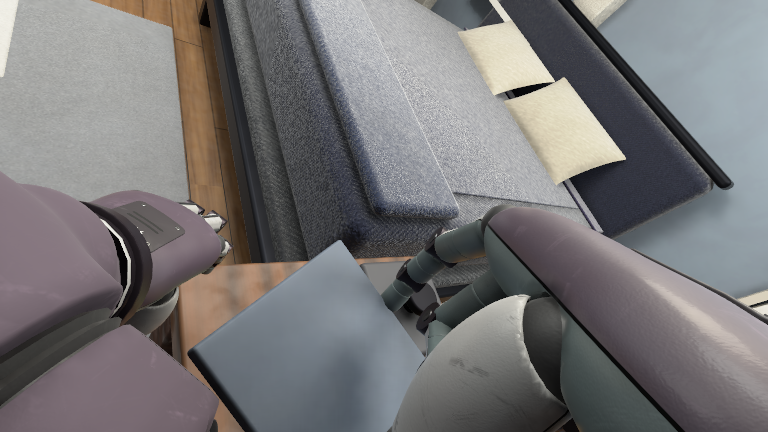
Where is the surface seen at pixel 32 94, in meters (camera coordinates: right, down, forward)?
(-1.212, -0.419, 1.236)

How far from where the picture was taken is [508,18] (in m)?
2.40

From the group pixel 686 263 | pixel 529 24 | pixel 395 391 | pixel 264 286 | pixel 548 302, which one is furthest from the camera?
pixel 529 24

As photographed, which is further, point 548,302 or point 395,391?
point 395,391

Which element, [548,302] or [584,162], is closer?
[548,302]

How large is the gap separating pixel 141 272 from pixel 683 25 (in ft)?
8.45

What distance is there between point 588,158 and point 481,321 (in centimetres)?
206.5

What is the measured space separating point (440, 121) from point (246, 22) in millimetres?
967

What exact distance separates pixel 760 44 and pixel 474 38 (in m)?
1.35

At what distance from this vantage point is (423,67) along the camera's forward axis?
1.66m

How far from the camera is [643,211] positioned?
178.6cm

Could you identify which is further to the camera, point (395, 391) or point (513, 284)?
point (395, 391)

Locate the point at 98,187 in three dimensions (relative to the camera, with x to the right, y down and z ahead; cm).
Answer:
(-95.6, -9.5, 120.0)

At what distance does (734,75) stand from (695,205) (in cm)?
62.9

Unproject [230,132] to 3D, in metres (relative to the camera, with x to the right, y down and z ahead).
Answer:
(-0.575, -0.313, 1.343)

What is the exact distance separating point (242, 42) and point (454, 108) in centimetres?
94.3

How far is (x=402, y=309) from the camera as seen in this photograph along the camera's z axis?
1.742 ft

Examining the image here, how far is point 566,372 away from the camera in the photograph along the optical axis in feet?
0.22

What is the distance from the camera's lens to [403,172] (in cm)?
100.5

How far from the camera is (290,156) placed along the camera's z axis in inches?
46.18

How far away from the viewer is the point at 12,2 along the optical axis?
1.37m

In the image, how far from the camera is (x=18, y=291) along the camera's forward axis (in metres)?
0.07

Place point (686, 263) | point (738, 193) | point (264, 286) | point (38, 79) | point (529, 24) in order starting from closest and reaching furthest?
point (264, 286) → point (38, 79) → point (738, 193) → point (686, 263) → point (529, 24)
